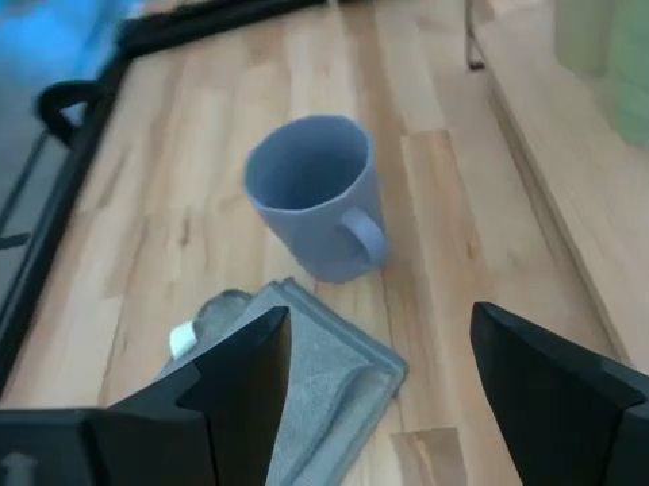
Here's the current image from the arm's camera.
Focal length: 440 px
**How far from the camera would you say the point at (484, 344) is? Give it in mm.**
Maybe 96mm.

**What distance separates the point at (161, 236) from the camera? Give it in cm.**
Depth: 42.7cm.

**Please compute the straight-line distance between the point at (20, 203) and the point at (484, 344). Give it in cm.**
~246.0cm

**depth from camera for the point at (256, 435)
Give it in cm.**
7.9cm, roughly.

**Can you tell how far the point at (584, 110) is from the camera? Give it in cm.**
31.6cm or so.

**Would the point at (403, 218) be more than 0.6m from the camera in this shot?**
No.

